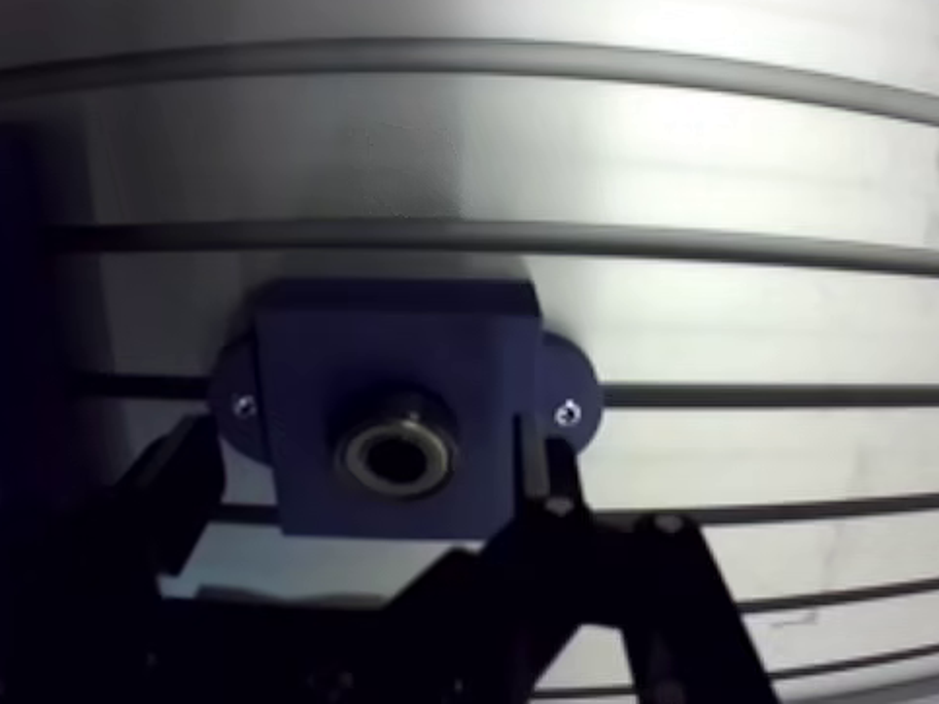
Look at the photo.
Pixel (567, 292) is 0 cm above the table.
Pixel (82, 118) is 0 cm above the table.
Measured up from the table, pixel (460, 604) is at 13 cm.
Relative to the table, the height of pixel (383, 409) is 3 cm.
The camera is 20 cm above the table.
